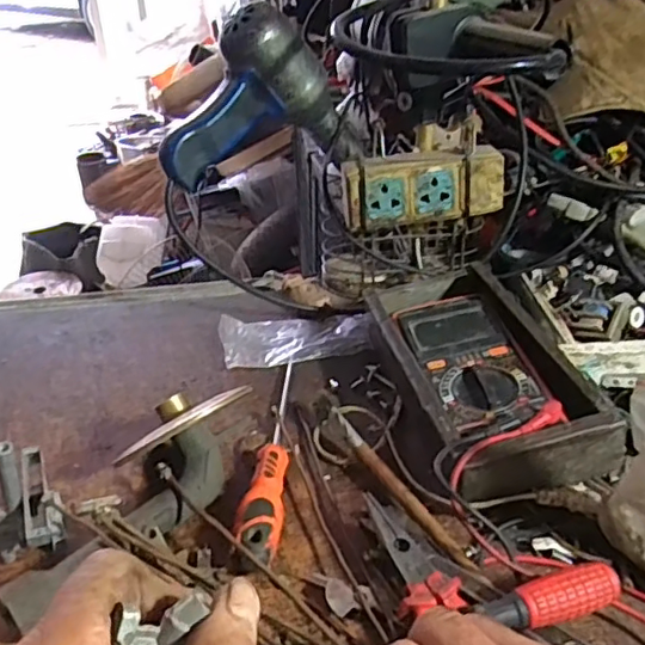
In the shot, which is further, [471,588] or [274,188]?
[274,188]

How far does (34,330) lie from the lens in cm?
61.0

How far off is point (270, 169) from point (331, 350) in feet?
4.964

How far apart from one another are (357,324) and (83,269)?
170.9 centimetres

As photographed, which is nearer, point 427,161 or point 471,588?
point 471,588

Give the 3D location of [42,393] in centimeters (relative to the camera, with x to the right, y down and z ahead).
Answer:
(-21.7, 5.5, 53.1)

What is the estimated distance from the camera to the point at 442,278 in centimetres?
58.6

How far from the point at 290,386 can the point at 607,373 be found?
243 mm

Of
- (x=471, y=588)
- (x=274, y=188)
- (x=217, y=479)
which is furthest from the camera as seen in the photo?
(x=274, y=188)

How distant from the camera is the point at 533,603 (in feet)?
1.112

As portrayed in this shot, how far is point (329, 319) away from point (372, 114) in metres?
0.191

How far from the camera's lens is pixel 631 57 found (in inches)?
25.96

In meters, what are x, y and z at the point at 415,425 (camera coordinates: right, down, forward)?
(0.068, 0.076, 0.508)

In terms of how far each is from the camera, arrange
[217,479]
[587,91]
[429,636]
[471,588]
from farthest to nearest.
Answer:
[587,91] > [217,479] > [471,588] > [429,636]

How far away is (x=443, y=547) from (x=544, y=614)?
2.88 inches

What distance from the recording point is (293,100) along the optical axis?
0.552 meters

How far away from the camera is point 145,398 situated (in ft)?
1.741

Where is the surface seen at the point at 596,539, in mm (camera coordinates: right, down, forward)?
(163, 129, 408)

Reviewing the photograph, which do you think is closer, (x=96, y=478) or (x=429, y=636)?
(x=429, y=636)

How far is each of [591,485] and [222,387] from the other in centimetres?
27.8

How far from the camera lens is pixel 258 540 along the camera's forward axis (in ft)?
1.276

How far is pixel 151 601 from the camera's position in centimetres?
22.4

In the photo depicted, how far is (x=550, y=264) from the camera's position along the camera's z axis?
0.608m
